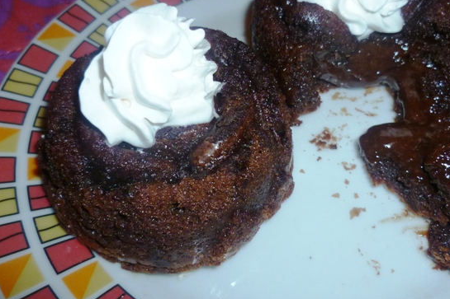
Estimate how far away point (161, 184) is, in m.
0.156
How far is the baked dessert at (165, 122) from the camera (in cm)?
17.5
